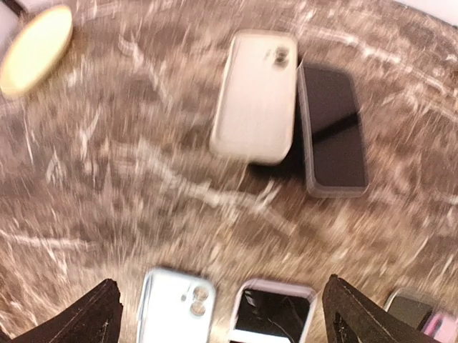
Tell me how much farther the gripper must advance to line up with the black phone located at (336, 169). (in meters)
The forward offset of the black phone located at (336, 169) from the gripper's fingertips along the approach axis is 0.141 meters.
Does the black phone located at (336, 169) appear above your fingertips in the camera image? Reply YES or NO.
YES.
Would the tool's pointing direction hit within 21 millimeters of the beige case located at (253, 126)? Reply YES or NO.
NO
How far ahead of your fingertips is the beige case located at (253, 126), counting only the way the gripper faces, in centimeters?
The gripper's remaining advance to be level with the beige case located at (253, 126) is 17.1 centimeters.
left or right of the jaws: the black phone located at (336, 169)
Relative to the gripper, the black phone located at (336, 169) is on the right.
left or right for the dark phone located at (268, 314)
In the photo, the dark phone located at (268, 314) is found to the right of the gripper.
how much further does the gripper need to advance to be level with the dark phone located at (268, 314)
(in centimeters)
The dark phone located at (268, 314) lies ahead of the gripper tips, along the gripper axis, by 6.5 centimeters.
